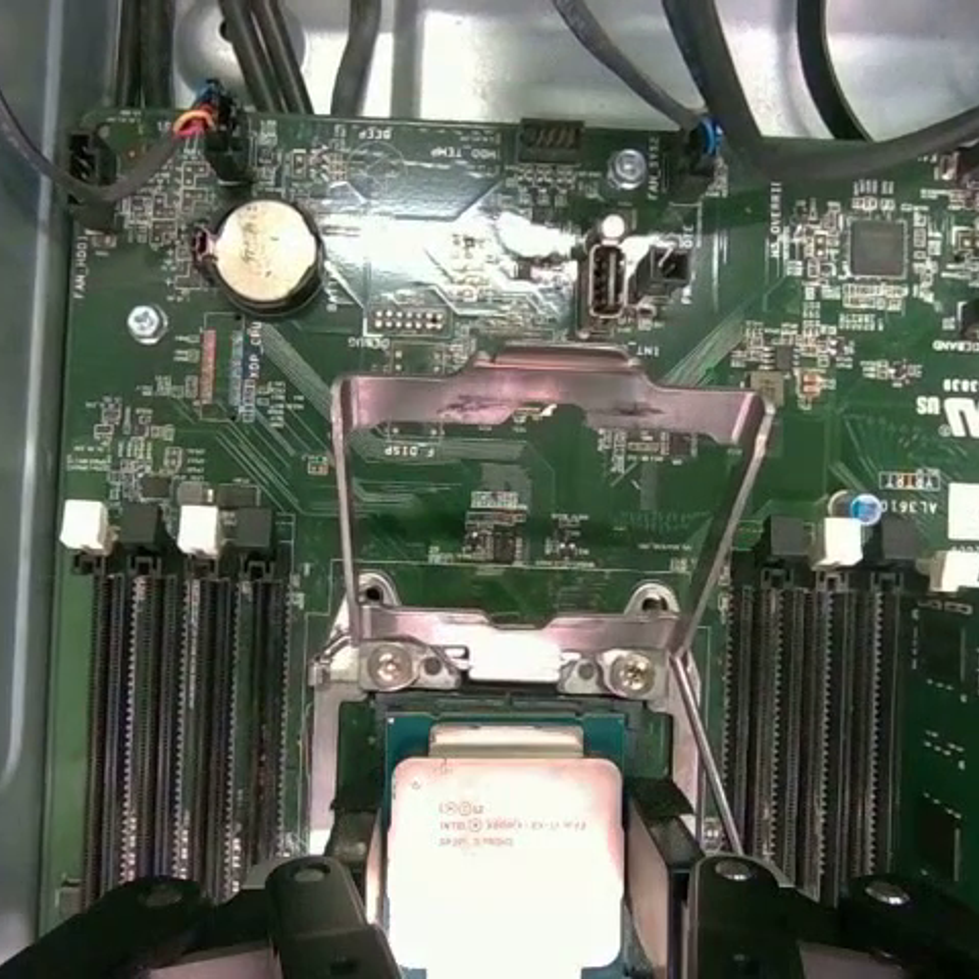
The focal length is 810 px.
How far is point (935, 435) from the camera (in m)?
0.164
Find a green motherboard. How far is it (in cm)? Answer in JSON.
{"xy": [820, 296], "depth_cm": 16.4}
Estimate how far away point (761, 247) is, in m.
0.164
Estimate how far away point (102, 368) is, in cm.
16.1
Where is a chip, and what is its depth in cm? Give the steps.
Pixel: (876, 239)
Edge pixels: (849, 248), (904, 248)
Apparent size = 904 − 849 = 55 px
True size ≈ 1.1 cm
Distance from the camera = focal length × true size ÷ apparent size = 810 × 1.1 ÷ 55 = 16.2 cm
